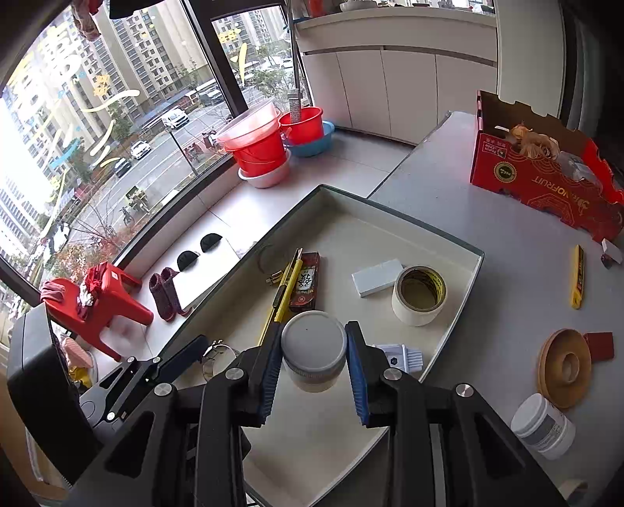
[INFO] far object pixel 414,233 vs pixel 137,156: pixel 137,156
[INFO] far object pixel 322,181 vs pixel 327,438: pixel 322,181
[INFO] far object pixel 400,75 vs pixel 401,356: pixel 400,75
[INFO] pixel 269,158 depth (from camera) (centimeters): 117
[INFO] line length pixel 414,233 to pixel 269,158 (centimeters): 114
